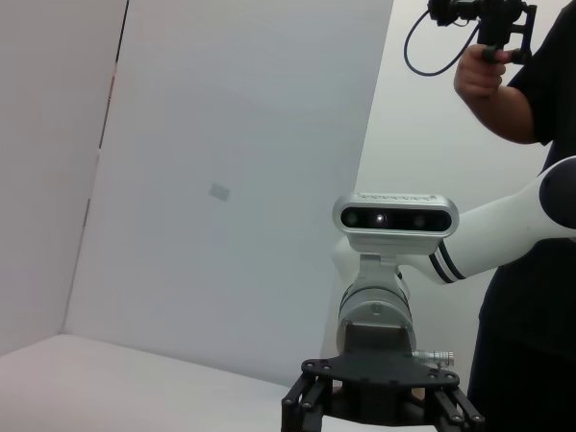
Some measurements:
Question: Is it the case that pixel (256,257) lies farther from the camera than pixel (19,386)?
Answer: Yes.

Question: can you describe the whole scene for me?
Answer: a white robot arm with a silver camera and a black gripper is in front of plain pale panels, above a white surface. on the right, someone in dark clothes is partly in view, holding up a black device with a cable. the rest of the space looks mostly empty.

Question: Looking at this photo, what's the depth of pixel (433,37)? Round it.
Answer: 170 cm.

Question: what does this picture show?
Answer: it shows a robot arm with a camera and black gripper over a white surface, with a partly visible person in dark clothes beside it.

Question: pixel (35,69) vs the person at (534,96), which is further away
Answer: The person at (534,96).

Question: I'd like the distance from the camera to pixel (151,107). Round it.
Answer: 89 cm.

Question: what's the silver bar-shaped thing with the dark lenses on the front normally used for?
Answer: capturing images or depth

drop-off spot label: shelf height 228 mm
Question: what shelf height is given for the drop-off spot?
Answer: the shelf height given is 228 mm.

